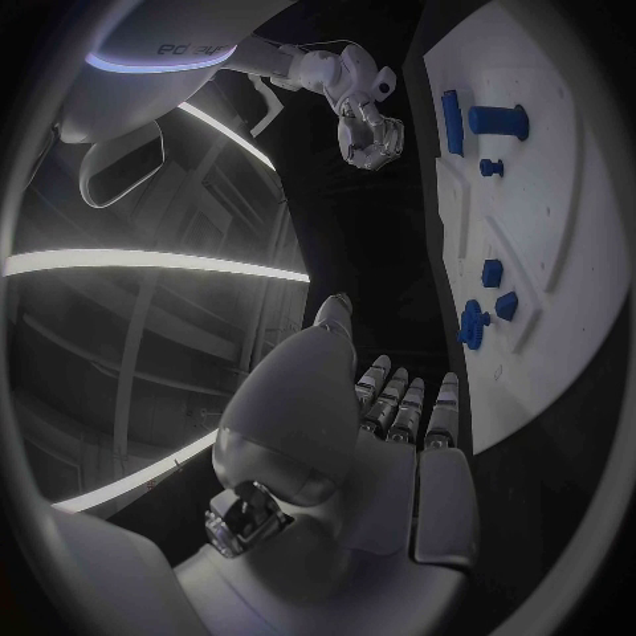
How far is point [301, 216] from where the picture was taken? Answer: 59.0 inches
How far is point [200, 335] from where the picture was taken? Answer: 69.2 inches
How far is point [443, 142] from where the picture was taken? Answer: 7.9 inches
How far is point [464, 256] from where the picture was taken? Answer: 8.4 inches
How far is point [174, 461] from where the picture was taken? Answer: 33.8 inches
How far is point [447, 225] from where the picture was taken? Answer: 9.8 inches
